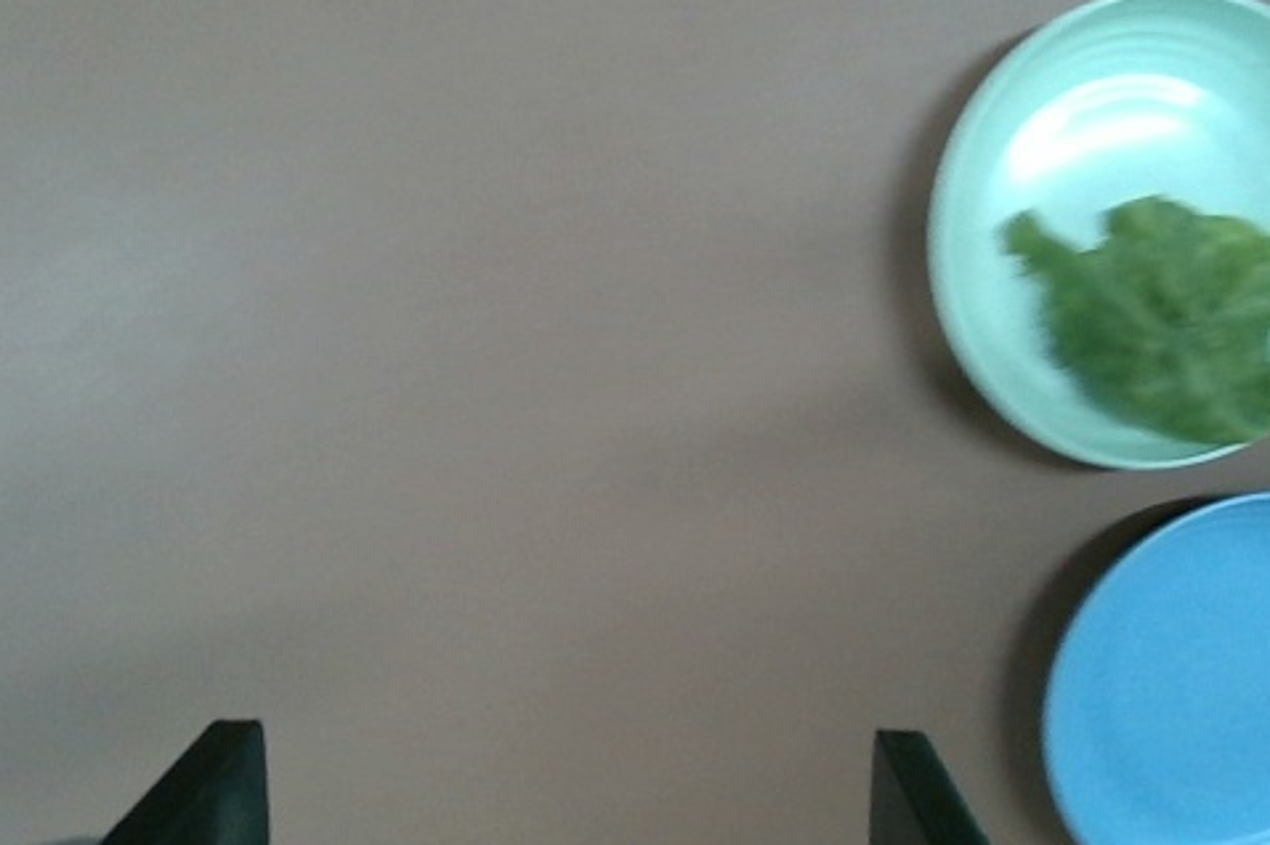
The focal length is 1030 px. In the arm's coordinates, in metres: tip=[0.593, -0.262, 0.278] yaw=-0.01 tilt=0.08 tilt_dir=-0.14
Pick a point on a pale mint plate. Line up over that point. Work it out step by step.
Pale mint plate: at (1196, 96)
Where the gripper would land: (561, 471)
Error right in the picture ≈ 0.276 m
Error up in the picture ≈ 0.156 m
Picture right, in the arm's axes = (cos(yaw), sin(yaw)) = (cos(-0.01), sin(-0.01)) = (1.000, -0.010)
Picture up, in the arm's axes = (-sin(yaw), cos(yaw)) = (0.010, 1.000)
Move = error right · picture right + error up · picture up = 0.276 · (1.000, -0.010) + 0.156 · (0.010, 1.000) = (0.278, 0.153) m
Target = tip + move = (0.593, -0.262) + (0.278, 0.153) = (0.871, -0.109) m
Distance to move = √(0.278² + 0.153²) = 0.317 m
Lined up already (within 0.02 m)? 0.317 ≥ 0.02, so no
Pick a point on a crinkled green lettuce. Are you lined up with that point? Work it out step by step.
Crinkled green lettuce: at (1162, 312)
Where the gripper would land: (561, 471)
Error right in the picture ≈ 0.255 m
Error up in the picture ≈ 0.064 m
Picture right, in the arm's axes = (cos(yaw), sin(yaw)) = (cos(-0.01), sin(-0.01)) = (1.000, -0.010)
Picture up, in the arm's axes = (-sin(yaw), cos(yaw)) = (0.010, 1.000)
Move = error right · picture right + error up · picture up = 0.255 · (1.000, -0.010) + 0.064 · (0.010, 1.000) = (0.256, 0.061) m
Target = tip + move = (0.593, -0.262) + (0.256, 0.061) = (0.849, -0.201) m
Distance to move = √(0.256² + 0.061²) = 0.263 m
Lined up (within 0.02 m)? 0.263 ≥ 0.02, so no
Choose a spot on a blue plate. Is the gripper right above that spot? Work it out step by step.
Blue plate: at (1260, 689)
Where the gripper would land: (561, 471)
Error right in the picture ≈ 0.319 m
Error up in the picture ≈ -0.112 m
Picture right, in the arm's axes = (cos(yaw), sin(yaw)) = (cos(-0.01), sin(-0.01)) = (1.000, -0.010)
Picture up, in the arm's axes = (-sin(yaw), cos(yaw)) = (0.010, 1.000)
Move = error right · picture right + error up · picture up = 0.319 · (1.000, -0.010) + (-0.112) · (0.010, 1.000) = (0.318, -0.115) m
Target = tip + move = (0.593, -0.262) + (0.318, -0.115) = (0.911, -0.377) m
Distance to move = √(0.318² + (-0.115)²) = 0.338 m
Lined up (within 0.02 m)? 0.338 ≥ 0.02, so no
